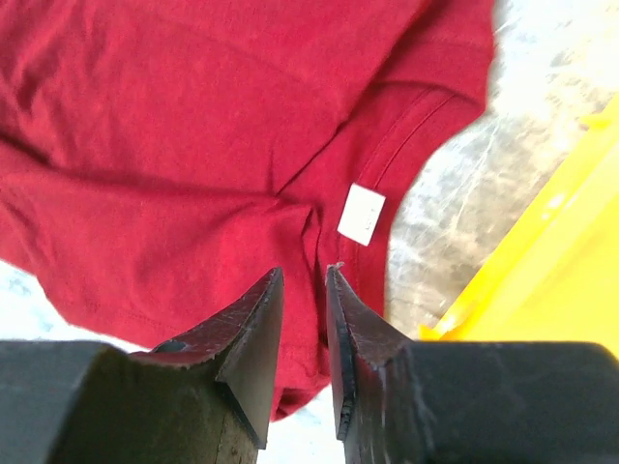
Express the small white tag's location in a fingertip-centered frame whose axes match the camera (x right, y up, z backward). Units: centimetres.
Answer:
(2.9, 3.2, -4.5)
